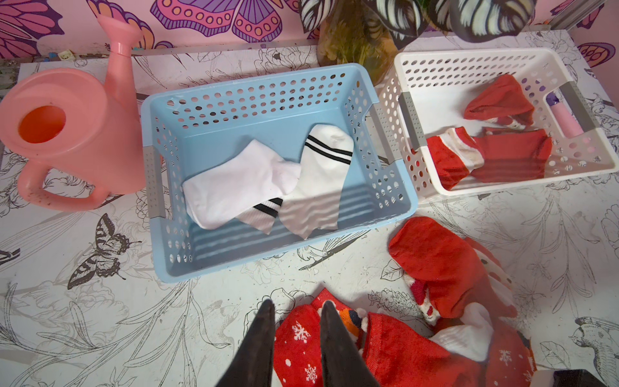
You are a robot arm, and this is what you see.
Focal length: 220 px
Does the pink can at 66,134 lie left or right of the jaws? left
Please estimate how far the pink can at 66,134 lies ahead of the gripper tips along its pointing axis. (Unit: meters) approx. 0.143 meters
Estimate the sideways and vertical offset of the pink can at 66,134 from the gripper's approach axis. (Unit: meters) left 0.220 meters, then up 0.039 meters
